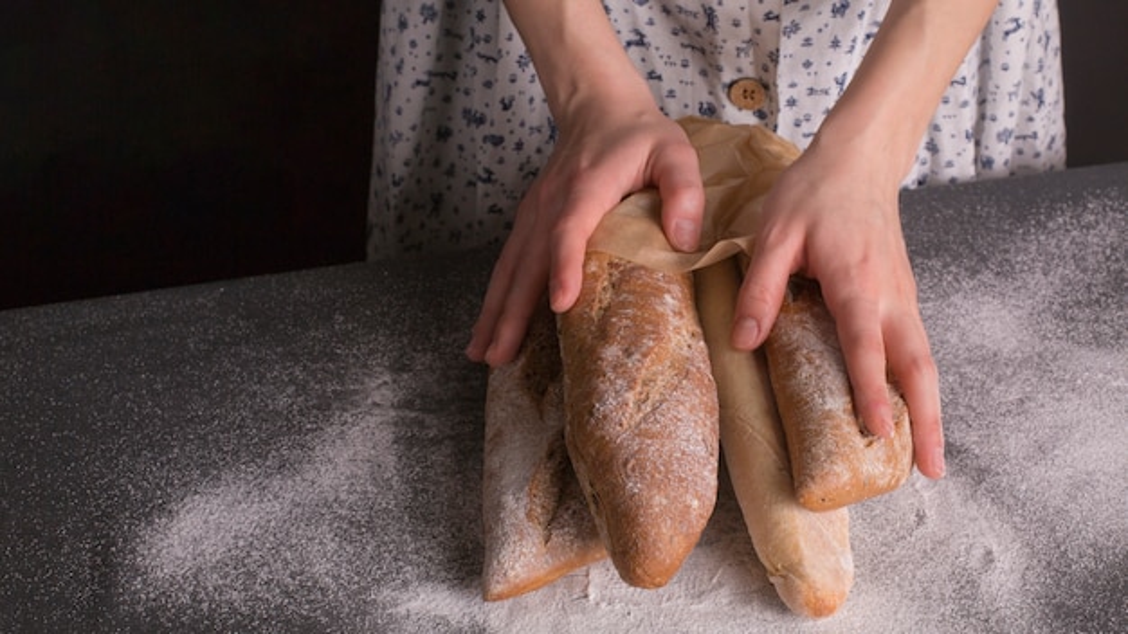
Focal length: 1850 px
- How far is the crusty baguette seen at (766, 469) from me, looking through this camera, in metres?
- 0.949 m
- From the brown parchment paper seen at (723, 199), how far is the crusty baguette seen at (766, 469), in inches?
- 7.7 in
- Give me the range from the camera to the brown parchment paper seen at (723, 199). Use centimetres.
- 107.7 cm
